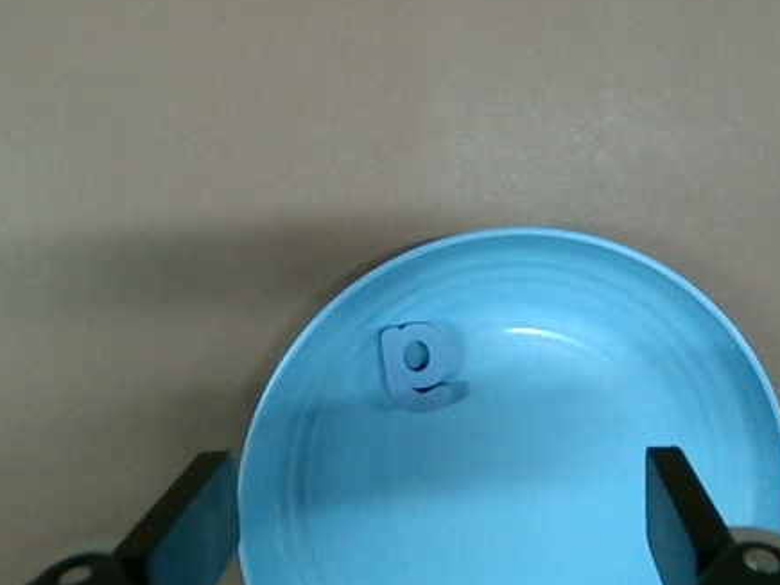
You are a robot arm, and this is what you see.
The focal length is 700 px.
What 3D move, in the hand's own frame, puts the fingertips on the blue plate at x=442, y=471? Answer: 6 millimeters left, 51 millimeters down, 91 millimeters forward
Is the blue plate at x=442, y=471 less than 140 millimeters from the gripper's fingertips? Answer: yes
